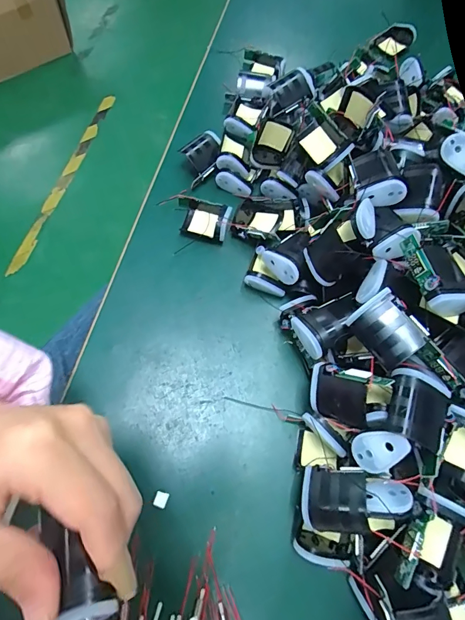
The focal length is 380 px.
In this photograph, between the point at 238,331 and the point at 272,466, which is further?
the point at 238,331

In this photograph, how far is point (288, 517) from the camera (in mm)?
272

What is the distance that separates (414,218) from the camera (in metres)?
0.281

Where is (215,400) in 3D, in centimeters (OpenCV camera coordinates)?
(-1.3, 6.8, 30.0)

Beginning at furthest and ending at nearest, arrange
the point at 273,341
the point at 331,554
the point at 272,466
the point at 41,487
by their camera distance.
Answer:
the point at 273,341 > the point at 272,466 > the point at 331,554 > the point at 41,487

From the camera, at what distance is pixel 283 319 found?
0.999 ft

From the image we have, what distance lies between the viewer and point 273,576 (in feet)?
0.861

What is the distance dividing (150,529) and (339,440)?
0.139 m

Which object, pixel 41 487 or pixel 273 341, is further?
pixel 273 341

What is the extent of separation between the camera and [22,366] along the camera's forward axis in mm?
216

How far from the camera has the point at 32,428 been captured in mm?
155

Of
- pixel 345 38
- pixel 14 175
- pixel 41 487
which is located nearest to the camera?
pixel 41 487

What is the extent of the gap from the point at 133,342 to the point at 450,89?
43.2 cm

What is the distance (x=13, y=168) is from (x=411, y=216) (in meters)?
1.394

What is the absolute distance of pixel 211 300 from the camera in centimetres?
33.1

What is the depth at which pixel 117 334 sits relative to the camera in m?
0.319

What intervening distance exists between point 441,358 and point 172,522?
0.677 ft

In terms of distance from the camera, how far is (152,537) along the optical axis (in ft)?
0.878

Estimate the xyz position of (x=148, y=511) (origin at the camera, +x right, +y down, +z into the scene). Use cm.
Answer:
(-5.7, 13.5, 27.3)

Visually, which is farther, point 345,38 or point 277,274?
point 345,38

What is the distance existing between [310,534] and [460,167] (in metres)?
0.281

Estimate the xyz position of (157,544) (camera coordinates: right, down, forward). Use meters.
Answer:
(-0.049, 0.152, 0.266)

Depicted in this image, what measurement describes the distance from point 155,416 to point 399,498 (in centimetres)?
16.9
